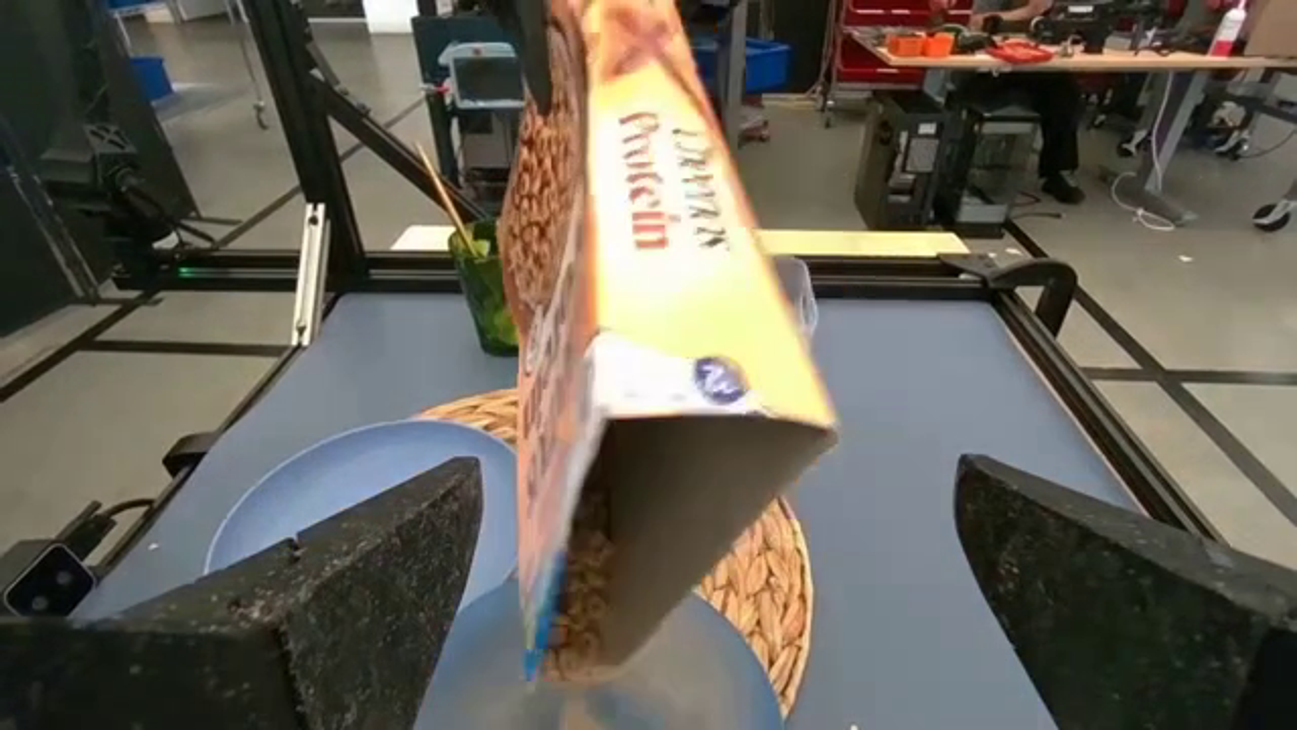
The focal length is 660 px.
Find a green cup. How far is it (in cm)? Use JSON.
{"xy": [487, 301], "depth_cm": 60.1}
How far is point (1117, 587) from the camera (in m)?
0.073
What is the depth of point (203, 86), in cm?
419.5
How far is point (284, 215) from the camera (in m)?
3.138
